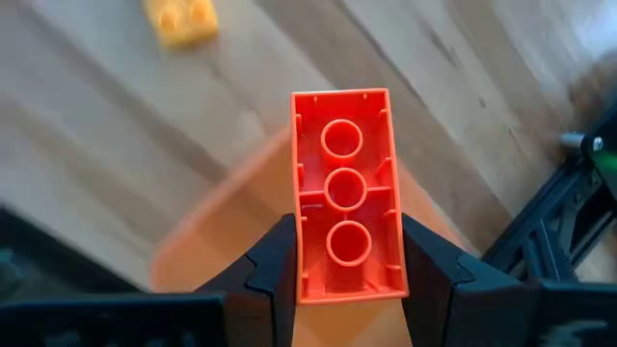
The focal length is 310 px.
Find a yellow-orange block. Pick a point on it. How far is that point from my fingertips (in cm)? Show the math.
Where the fingertips would meet: pixel (343, 228), depth ≈ 10.9 cm
Yellow-orange block: pixel (183, 18), depth ≈ 16.1 cm
Ahead = object depth - fingertip depth = 16.1 - 10.9 = 5.2 cm
Right of the fingertips ≈ -7.8 cm
Down from the fingertips ≈ -9.9 cm
Distance = √(ahead² + right² + down²) = √(5.2² + (-7.8)² + (-9.9)²) = 13.6 cm
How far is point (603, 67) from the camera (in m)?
0.275
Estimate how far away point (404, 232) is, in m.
0.088
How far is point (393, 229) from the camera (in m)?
0.092
